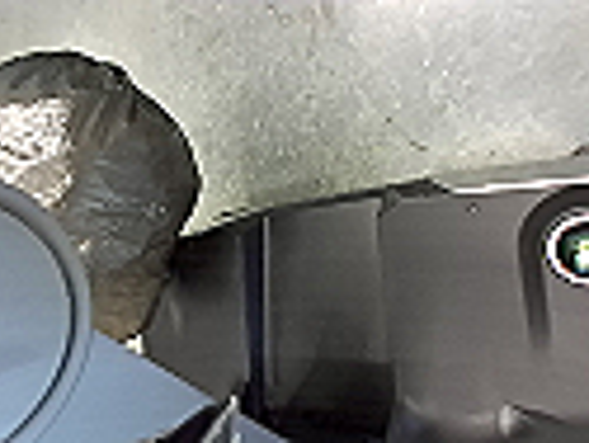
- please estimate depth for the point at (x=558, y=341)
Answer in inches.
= 12.6
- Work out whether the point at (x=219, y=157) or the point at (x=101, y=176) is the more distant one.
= point at (x=219, y=157)
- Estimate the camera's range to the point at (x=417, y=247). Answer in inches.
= 15.2
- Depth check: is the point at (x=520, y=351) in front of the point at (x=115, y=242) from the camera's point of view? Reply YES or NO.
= YES
